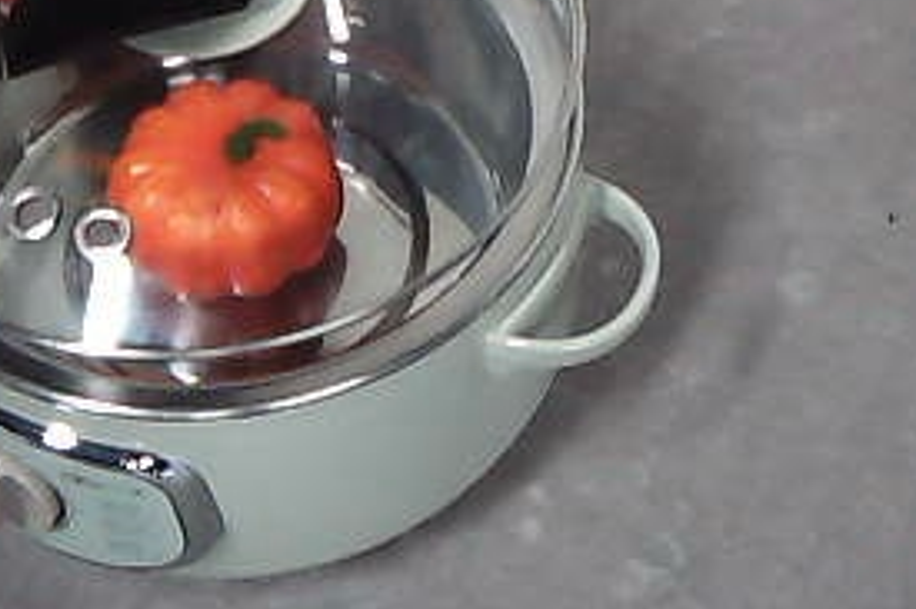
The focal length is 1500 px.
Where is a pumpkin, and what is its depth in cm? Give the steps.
Pixel: (224, 181)
Edges: (108, 197), (340, 182)
Size in the image = √((340 − 108)² + (197 − 182)²) = 232 px
Real size ≈ 7.9 cm
Distance = focal length × real size / size in the image = 1500 × 7.9 / 232 = 51.1 cm
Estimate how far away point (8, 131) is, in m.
0.556
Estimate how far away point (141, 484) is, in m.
0.435
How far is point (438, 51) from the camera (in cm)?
56.6
